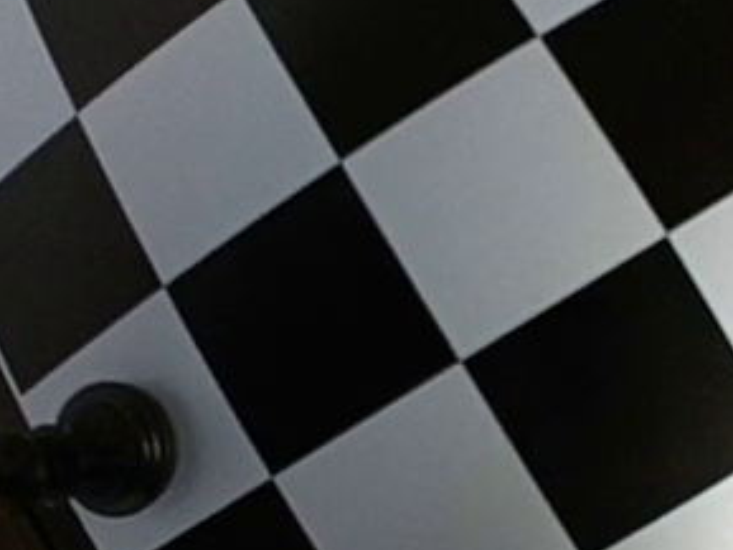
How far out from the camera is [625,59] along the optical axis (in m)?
0.107

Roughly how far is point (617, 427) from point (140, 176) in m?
0.077

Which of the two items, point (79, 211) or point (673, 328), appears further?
point (79, 211)

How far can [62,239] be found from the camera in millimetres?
128

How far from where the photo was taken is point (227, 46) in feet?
0.399

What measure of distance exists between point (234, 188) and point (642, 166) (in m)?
0.056

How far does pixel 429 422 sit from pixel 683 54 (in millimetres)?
59

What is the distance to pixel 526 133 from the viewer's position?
4.32 inches

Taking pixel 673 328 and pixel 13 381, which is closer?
pixel 673 328

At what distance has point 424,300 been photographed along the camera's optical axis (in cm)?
11.2

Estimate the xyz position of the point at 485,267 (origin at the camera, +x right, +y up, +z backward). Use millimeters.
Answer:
(16, 1, -110)

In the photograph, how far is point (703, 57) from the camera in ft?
0.341

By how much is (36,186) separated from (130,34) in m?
0.028

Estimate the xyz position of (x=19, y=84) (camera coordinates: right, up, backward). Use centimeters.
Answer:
(-5.8, 3.2, -13.2)

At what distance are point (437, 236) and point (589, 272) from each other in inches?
0.81

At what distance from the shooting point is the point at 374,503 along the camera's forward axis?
11.3 cm

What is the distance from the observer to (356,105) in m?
0.116

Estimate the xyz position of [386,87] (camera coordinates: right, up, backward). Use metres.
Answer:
(0.002, 0.026, -0.115)

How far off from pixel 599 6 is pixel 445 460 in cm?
6.4

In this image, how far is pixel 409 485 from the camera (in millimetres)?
112
